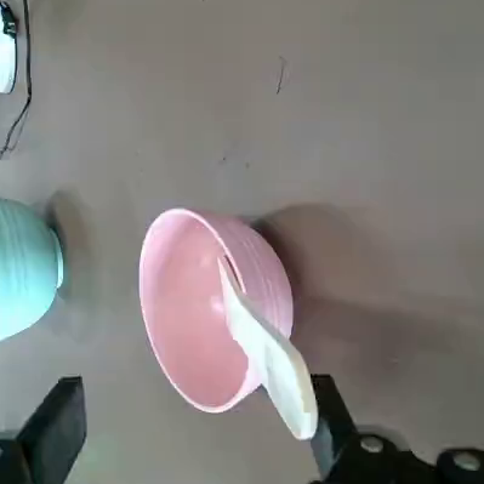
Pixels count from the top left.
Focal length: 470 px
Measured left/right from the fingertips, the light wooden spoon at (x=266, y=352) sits 0.9 inches right.
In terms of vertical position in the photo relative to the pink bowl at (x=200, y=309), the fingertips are further down.
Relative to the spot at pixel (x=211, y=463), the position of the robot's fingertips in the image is higher.
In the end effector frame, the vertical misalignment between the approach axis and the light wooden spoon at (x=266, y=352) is 0.3 inches up.
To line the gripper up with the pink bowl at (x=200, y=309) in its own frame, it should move 0.3 inches left and 1.1 inches down.
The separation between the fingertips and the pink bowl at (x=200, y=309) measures 6.8 inches.
